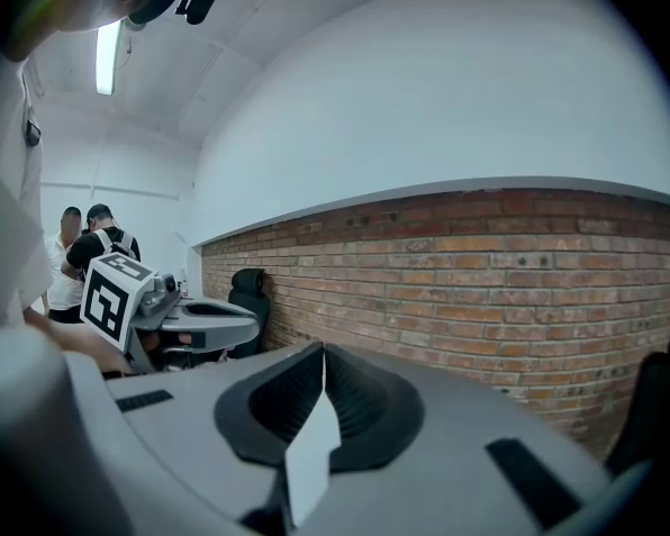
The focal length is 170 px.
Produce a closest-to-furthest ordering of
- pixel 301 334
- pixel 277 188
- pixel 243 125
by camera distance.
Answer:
pixel 277 188, pixel 301 334, pixel 243 125

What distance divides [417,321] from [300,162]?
0.836 m

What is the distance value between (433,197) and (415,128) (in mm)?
244

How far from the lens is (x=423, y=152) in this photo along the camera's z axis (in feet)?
1.393

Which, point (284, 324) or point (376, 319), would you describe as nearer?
point (376, 319)

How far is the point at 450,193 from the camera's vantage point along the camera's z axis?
1.662ft

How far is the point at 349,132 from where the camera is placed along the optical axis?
0.552m

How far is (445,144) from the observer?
385mm

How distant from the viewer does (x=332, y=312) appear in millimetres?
803

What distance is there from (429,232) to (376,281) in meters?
0.280

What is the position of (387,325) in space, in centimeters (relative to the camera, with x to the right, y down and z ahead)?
(21.2, 23.3, 65.4)

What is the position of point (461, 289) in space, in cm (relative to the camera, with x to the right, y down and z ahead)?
(43.3, 7.5, 50.4)

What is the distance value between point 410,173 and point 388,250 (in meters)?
0.291

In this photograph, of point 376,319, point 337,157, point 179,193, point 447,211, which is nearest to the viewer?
point 447,211

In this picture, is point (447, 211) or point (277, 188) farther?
point (277, 188)

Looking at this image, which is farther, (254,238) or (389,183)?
(254,238)

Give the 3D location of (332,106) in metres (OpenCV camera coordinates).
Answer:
(-0.008, -0.727, 0.584)

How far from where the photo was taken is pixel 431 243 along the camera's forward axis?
21.95 inches

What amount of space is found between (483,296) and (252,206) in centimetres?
118.1

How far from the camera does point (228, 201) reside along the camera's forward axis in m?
1.102

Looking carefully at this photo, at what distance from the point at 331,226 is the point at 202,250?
2.092 m

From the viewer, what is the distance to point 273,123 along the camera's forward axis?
2.645 feet

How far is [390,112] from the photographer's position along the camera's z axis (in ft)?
1.508
